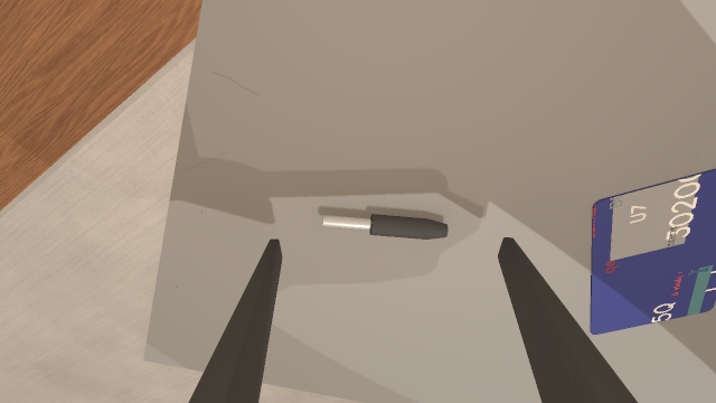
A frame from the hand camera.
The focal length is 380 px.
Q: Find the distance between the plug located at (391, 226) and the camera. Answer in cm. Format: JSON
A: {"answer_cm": 13.4}
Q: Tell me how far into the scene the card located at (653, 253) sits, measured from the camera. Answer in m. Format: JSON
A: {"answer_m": 0.153}
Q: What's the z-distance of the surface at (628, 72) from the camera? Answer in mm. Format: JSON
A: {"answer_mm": 111}
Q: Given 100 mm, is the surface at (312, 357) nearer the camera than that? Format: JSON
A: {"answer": false}
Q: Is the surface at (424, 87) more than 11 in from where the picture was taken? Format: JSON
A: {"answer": false}
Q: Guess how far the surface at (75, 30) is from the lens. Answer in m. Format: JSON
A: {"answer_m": 0.739}
